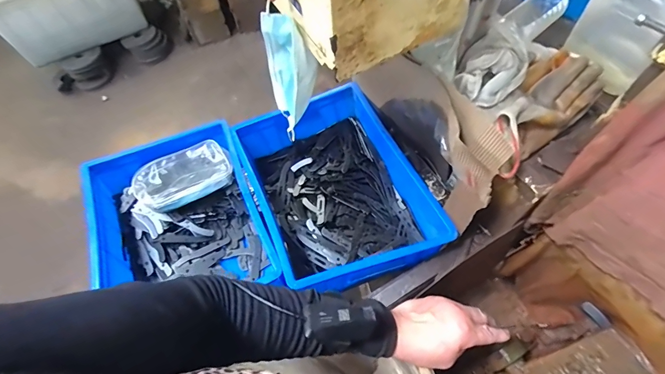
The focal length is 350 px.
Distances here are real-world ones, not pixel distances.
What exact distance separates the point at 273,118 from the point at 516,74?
47.4 centimetres

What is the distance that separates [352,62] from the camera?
41.9cm

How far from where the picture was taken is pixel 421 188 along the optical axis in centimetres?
64.4

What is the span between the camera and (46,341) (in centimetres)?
19.3

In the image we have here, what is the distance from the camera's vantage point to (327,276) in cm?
56.8

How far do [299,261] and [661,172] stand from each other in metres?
0.542

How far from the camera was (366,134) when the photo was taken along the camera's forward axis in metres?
0.802

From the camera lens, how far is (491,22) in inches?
22.30

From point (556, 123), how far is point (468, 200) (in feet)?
0.532

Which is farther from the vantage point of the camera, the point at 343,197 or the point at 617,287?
the point at 343,197

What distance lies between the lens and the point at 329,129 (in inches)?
33.23

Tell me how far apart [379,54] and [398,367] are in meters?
0.449

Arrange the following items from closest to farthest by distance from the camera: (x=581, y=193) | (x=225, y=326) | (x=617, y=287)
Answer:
(x=225, y=326) < (x=617, y=287) < (x=581, y=193)

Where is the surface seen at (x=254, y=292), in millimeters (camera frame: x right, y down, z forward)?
(-80, 107, 360)

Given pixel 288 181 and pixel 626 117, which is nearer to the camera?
pixel 626 117

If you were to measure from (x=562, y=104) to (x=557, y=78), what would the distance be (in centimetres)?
3.7

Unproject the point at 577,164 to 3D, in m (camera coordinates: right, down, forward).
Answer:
(0.317, -0.029, 0.458)

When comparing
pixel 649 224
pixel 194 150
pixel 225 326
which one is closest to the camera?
pixel 225 326

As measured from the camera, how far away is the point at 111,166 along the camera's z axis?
0.722 m

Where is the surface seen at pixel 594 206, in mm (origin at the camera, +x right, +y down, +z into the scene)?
(304, 22, 410)

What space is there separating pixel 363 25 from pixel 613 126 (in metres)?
0.312

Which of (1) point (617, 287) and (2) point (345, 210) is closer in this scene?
(1) point (617, 287)

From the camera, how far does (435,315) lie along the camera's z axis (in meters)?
0.411
